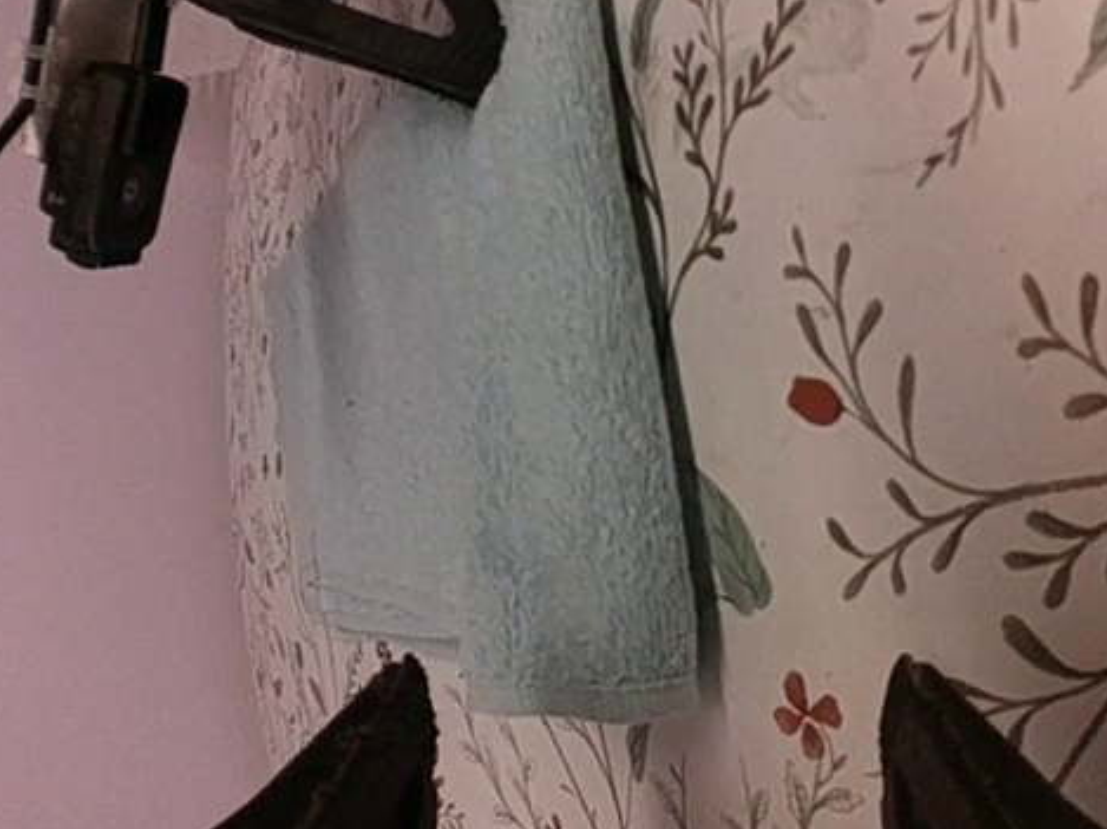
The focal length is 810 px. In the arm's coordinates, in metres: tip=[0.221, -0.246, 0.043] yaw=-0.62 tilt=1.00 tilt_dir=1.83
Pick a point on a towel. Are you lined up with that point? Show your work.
Towel: pixel (482, 475)
Going straight down, the gripper lands at: (846, 641)
Gap right in the picture ≈ -0.060 m
Gap up in the picture ≈ 0.024 m
Picture right, in the arm's axes = (cos(yaw), sin(yaw)) = (cos(-0.62), sin(-0.62)) = (0.814, -0.581)
Picture up, in the arm's axes = (-sin(yaw), cos(yaw)) = (0.581, 0.814)
Move = gap right * picture right + gap up * picture up = -0.060 * (0.814, -0.581) + 0.024 * (0.581, 0.814) = (-0.035, 0.054) m
New position = tip + move = (0.221, -0.246) + (-0.035, 0.054) = (0.186, -0.192) m
Distance to move = sqrt((-0.035)^2 + 0.054^2) = 0.064 m
Lined up (within 0.02 m)? 0.064 >= 0.02, so no
